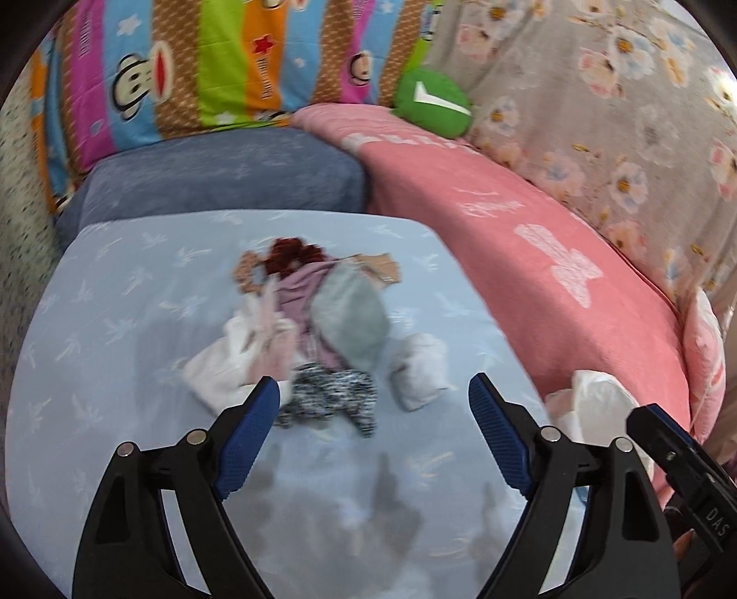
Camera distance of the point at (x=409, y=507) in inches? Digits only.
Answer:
7.5
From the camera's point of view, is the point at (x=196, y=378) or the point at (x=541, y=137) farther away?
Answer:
point at (x=541, y=137)
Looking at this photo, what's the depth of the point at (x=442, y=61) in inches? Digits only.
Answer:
35.4
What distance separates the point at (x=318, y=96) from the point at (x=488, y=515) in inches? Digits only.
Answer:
45.1
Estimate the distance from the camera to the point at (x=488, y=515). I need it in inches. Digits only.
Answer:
7.5
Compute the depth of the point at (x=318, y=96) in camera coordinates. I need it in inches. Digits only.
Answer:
31.3
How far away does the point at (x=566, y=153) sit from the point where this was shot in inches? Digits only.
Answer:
30.0
